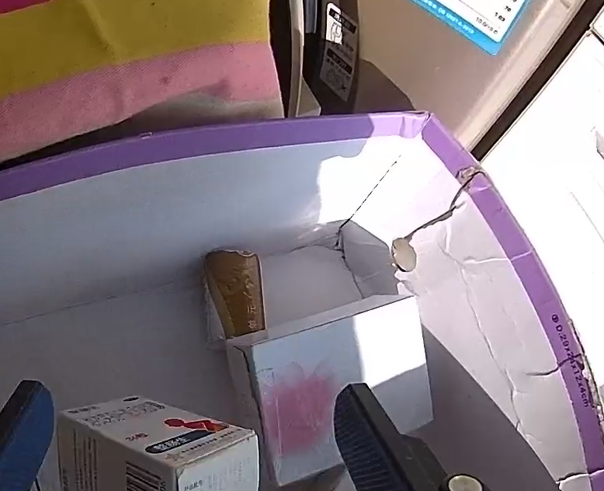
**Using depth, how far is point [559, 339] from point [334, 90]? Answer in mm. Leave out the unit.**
199

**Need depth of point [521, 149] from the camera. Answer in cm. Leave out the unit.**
28.2

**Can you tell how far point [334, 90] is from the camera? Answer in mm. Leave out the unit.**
293

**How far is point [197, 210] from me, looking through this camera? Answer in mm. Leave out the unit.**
189

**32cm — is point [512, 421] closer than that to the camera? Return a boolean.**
true

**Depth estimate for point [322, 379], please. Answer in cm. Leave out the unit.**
19.4

